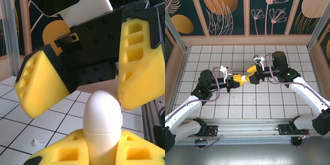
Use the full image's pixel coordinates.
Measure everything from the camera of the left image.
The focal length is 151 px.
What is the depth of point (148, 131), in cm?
55.9
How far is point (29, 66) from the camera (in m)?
0.14
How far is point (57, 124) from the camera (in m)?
0.53
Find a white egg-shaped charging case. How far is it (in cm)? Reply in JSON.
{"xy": [102, 119], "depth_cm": 7.4}
